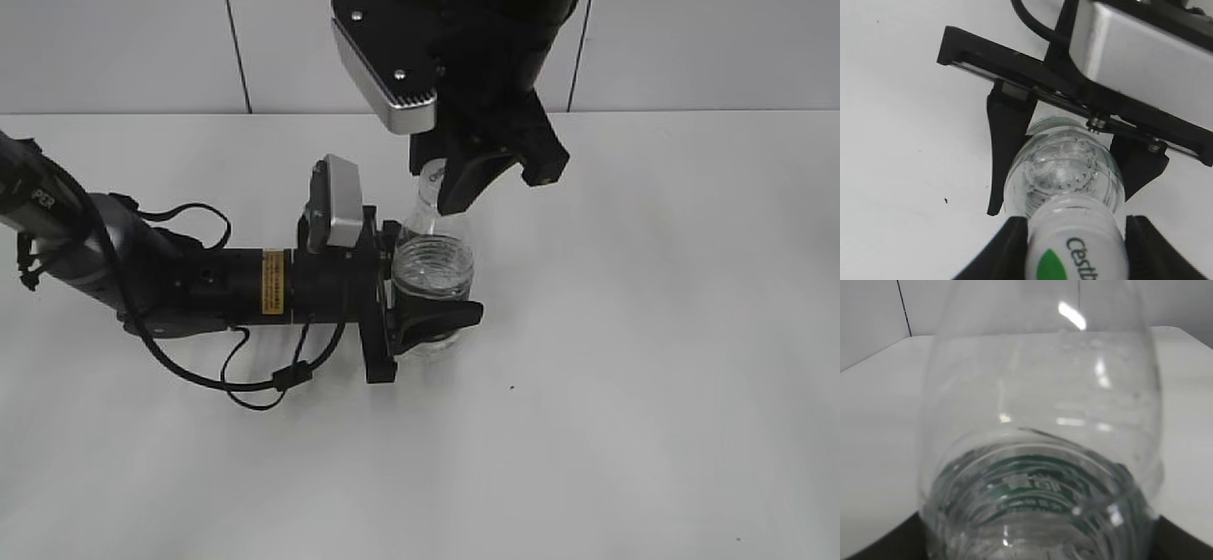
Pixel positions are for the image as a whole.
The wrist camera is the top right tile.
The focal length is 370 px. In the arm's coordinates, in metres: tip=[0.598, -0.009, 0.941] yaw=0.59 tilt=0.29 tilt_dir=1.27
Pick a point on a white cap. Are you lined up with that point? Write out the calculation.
White cap: at (1075, 267)
Going straight down, the gripper lands at: (1078, 244)
Gap right in the picture ≈ -0.004 m
Gap up in the picture ≈ 0.001 m
Picture right, in the arm's axes = (cos(yaw), sin(yaw)) = (cos(0.59), sin(0.59)) = (0.831, 0.556)
Picture up, in the arm's axes = (-sin(yaw), cos(yaw)) = (-0.556, 0.831)
Move = gap right × picture right + gap up × picture up = -0.004 × (0.831, 0.556) + 0.001 × (-0.556, 0.831) = (-0.004, -0.001) m
Goal = tip + move = (0.598, -0.009) + (-0.004, -0.001) = (0.594, -0.010) m
Distance to move = √((-0.004)² + (-0.001)²) = 0.004 m
Lined up (within 0.02 m)? 0.004 < 0.02, so yes
